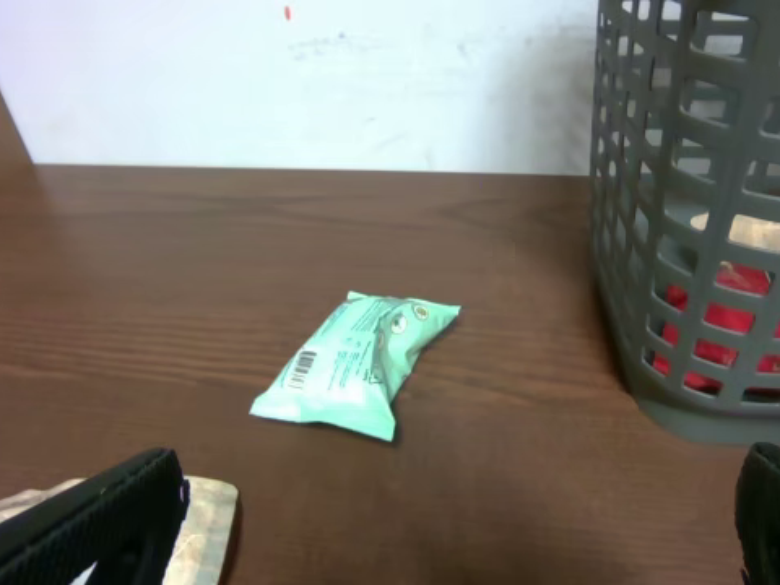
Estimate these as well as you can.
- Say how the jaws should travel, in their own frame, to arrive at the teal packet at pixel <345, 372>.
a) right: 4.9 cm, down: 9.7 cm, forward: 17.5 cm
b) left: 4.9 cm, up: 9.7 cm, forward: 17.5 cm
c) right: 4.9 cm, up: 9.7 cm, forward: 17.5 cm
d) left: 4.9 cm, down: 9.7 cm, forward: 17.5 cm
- d) left: 4.9 cm, down: 9.7 cm, forward: 17.5 cm
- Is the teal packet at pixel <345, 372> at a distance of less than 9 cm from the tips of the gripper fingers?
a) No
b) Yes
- a) No
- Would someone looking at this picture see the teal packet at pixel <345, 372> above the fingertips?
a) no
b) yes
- b) yes
